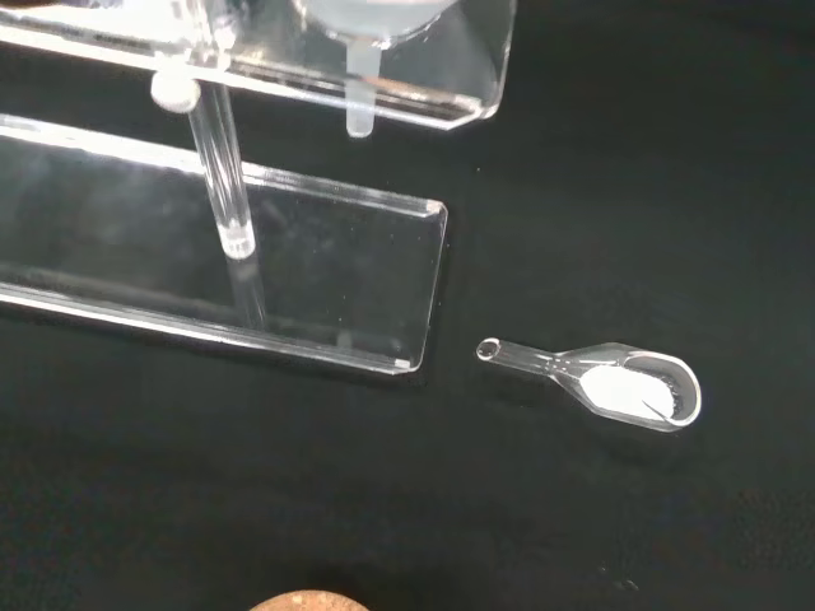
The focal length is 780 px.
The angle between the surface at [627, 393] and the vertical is 82 degrees.
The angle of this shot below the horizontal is 65 degrees.
